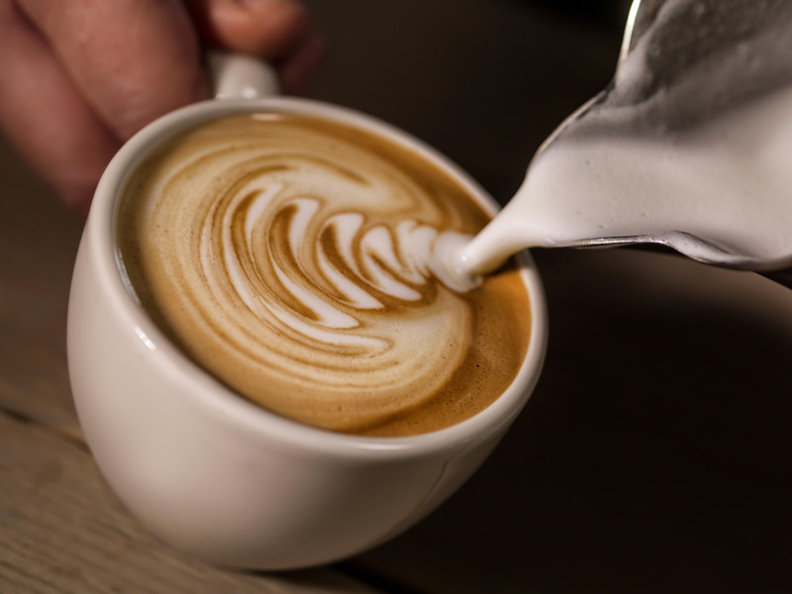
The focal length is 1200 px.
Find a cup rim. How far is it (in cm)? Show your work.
Pixel: (220, 389)
Edge pixels: (101, 179), (513, 417)
Span in the image = sqrt((513 - 101)^2 + (417 - 179)^2) = 476 px
Real span ≈ 8.9 cm
Depth = focal length * real span / span in the image = 1200 * 8.9 / 476 = 22.4 cm
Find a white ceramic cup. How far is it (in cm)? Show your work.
Pixel: (235, 440)
Edge pixels: (88, 218), (377, 543)
Span in the image = sqrt((377 - 88)^2 + (543 - 218)^2) = 435 px
Real span ≈ 8.0 cm
Depth = focal length * real span / span in the image = 1200 * 8.0 / 435 = 22.1 cm
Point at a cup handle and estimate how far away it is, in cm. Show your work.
Pixel: (241, 76)
Edge pixels: (209, 67), (279, 86)
Span in the image = sqrt((279 - 209)^2 + (86 - 67)^2) = 73 px
Real span ≈ 1.8 cm
Depth = focal length * real span / span in the image = 1200 * 1.8 / 73 = 29.6 cm
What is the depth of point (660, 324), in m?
0.354
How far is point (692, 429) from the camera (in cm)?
32.6
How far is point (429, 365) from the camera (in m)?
0.238
